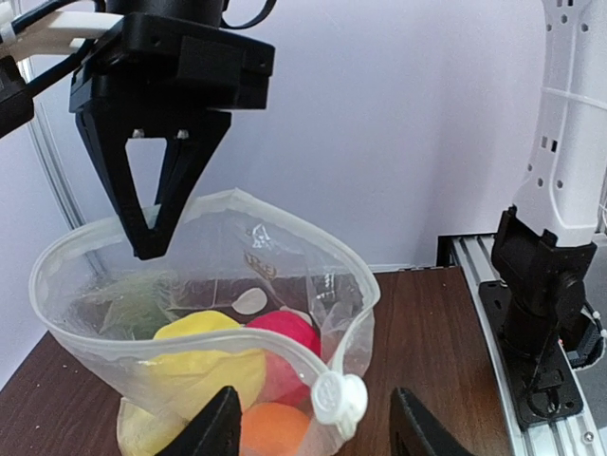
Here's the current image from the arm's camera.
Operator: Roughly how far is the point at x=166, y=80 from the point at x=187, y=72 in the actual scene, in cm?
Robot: ~1 cm.
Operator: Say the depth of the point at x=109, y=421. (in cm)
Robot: ~28 cm.
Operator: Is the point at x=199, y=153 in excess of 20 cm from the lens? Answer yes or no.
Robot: No.
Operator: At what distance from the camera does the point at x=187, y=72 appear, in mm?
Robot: ~91 mm.
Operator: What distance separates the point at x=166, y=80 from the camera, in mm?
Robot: ~96 mm.
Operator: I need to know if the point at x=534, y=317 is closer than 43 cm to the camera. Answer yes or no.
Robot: Yes.
